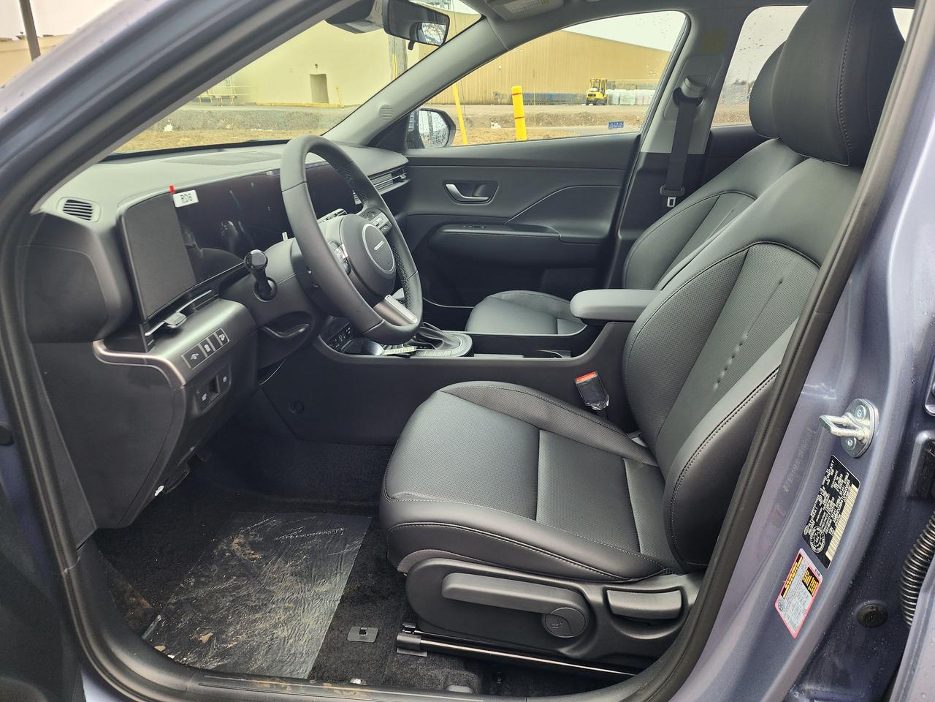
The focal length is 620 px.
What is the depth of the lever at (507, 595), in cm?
90.1
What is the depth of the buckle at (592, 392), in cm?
129.4
